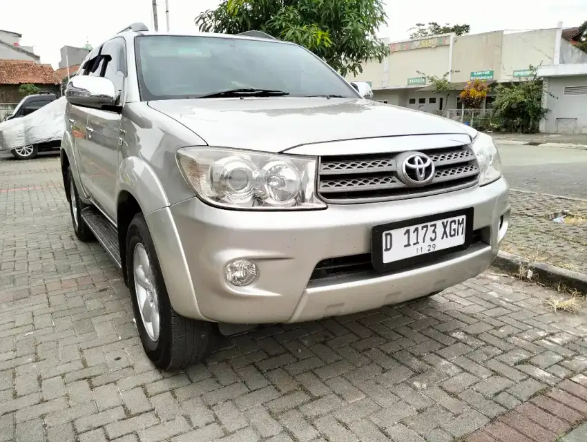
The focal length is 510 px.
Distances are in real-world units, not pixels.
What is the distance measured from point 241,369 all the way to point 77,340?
1088 mm

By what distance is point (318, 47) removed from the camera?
7.85 metres

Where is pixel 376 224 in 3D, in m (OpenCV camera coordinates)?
(0.34, 0.01, 2.12)

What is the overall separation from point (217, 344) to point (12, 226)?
485 cm

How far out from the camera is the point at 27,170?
41.7 feet

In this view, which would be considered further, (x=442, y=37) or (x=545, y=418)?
(x=442, y=37)

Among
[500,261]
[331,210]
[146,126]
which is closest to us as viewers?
[331,210]

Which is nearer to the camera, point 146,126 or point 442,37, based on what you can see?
point 146,126

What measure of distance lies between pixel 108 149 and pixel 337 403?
6.65 feet

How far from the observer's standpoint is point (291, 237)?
1991mm

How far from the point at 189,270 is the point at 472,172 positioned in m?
1.46

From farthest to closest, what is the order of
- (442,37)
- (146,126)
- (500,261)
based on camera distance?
(442,37) → (500,261) → (146,126)

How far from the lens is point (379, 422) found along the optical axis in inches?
86.1

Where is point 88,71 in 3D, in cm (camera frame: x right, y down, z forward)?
(-190, -139, 471)

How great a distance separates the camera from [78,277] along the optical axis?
13.8ft

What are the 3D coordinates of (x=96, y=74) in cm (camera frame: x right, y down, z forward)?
(-163, -121, 421)

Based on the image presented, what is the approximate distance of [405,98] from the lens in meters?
35.4

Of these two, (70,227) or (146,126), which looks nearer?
(146,126)

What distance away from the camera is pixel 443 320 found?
3223mm

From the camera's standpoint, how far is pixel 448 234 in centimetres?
234

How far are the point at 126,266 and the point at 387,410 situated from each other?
1.59 meters

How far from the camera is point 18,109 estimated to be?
16016mm

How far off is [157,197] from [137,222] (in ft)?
1.03
